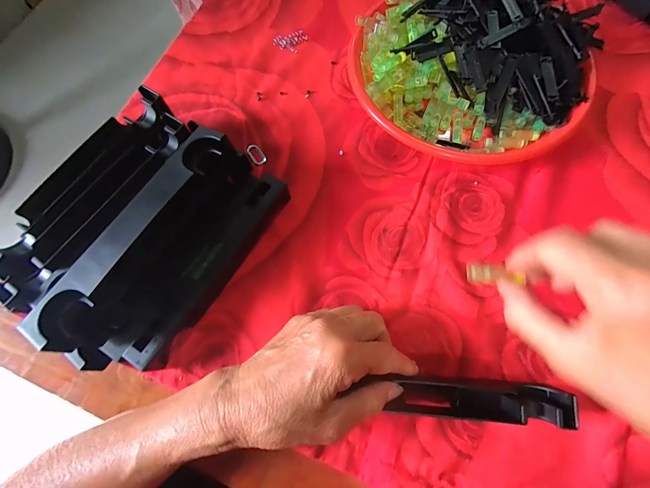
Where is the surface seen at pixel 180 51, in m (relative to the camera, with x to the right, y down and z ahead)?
(-0.177, -0.236, 0.370)

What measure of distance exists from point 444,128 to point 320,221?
17.0cm

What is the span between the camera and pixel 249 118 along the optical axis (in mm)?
340

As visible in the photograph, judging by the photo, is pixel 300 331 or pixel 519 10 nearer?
pixel 300 331

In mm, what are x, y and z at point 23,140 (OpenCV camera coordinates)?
(-996, -341, 994)

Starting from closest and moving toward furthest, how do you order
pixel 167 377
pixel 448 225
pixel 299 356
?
pixel 299 356 < pixel 167 377 < pixel 448 225

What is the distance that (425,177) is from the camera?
1.023 feet

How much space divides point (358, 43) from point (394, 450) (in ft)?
1.310

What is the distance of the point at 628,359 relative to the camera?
139mm

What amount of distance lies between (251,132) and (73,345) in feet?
0.819

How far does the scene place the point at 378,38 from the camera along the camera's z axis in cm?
33.2

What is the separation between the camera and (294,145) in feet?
1.076

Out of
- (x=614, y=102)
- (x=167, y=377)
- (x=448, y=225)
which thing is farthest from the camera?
(x=614, y=102)

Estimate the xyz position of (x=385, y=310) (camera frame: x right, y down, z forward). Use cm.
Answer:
(5.5, 6.0, 27.1)

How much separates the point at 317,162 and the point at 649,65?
0.395m

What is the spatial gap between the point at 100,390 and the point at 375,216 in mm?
294

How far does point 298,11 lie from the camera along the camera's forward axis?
0.388 m

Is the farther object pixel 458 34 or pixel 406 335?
pixel 458 34

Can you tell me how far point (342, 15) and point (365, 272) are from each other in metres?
0.337

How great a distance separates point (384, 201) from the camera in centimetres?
30.6

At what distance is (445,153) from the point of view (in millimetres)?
316

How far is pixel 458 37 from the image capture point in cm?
30.5
